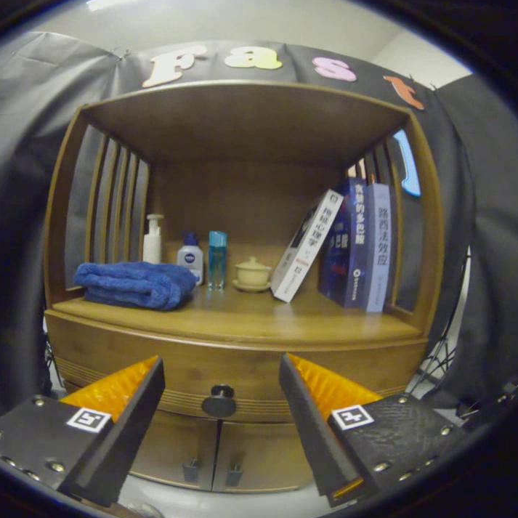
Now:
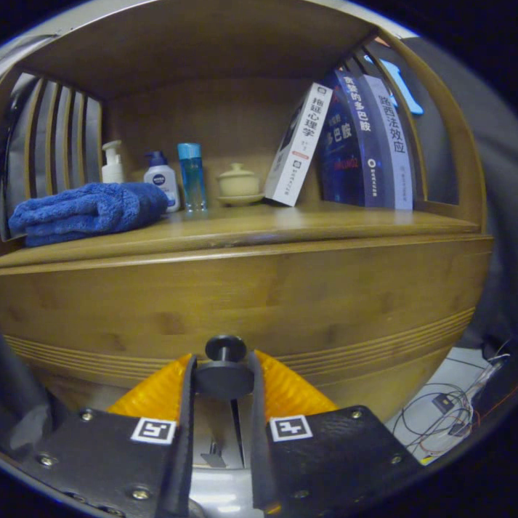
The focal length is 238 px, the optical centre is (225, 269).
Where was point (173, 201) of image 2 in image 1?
[198, 278]
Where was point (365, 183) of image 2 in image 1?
[348, 290]
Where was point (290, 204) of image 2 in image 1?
[287, 300]
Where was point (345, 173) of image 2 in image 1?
[336, 276]
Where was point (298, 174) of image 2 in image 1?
[297, 278]
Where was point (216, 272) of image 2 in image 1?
[225, 357]
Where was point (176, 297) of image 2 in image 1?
[199, 366]
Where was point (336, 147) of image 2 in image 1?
[334, 251]
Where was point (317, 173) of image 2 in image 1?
[319, 266]
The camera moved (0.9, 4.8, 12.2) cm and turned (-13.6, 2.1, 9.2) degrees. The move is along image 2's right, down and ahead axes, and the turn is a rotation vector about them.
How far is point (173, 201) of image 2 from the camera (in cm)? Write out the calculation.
Same point in image 1: (198, 278)
Lens distortion: too large to triangulate
Depth by eye ≈ 42.5 cm
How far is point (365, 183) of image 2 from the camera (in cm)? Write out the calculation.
Same point in image 1: (348, 290)
Lens distortion: too large to triangulate
Depth by eye ≈ 26.6 cm
